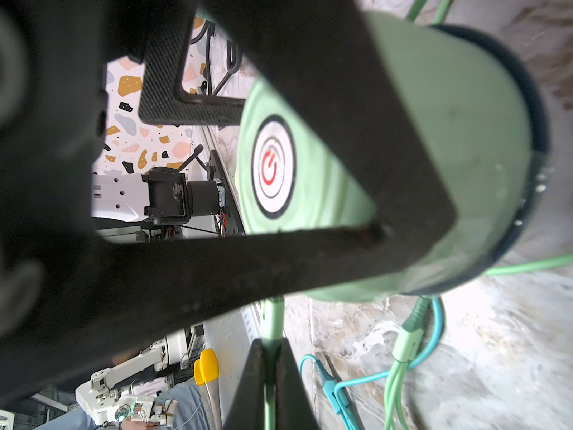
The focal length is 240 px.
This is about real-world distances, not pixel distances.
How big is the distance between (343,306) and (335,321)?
0.063ft

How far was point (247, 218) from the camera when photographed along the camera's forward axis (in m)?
0.085

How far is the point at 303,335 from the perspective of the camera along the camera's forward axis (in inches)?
10.58

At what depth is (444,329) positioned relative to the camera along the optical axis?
0.478 ft

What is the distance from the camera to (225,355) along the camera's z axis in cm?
54.3

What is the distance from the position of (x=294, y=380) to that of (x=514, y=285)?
0.113 metres

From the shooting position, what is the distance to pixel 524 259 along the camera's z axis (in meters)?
0.115

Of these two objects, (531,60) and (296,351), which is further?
(296,351)

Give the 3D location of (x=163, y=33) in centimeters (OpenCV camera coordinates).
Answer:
(-4.6, -6.4, 8.7)

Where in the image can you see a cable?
[272,317]

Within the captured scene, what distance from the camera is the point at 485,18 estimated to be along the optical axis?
119 millimetres

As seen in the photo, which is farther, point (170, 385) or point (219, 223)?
point (170, 385)

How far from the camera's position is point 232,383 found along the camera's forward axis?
502 mm

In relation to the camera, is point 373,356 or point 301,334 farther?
point 301,334

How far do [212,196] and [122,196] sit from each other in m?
0.146

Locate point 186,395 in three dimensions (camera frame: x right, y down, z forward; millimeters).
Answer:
(-379, 628, 878)

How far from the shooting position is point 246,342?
416 millimetres

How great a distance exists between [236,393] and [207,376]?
62.5 cm
